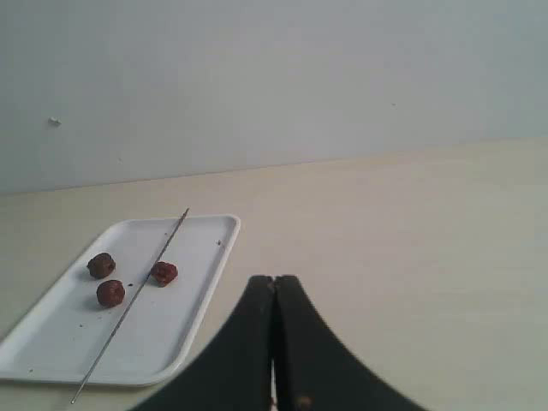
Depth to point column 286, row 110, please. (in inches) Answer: That's 25.7 inches.
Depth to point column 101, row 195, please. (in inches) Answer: That's 28.4 inches.
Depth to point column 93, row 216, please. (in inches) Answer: That's 25.7 inches.
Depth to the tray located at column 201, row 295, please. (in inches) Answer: That's 17.2 inches.
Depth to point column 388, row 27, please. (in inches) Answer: That's 22.6 inches.
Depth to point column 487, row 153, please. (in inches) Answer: That's 24.5 inches.
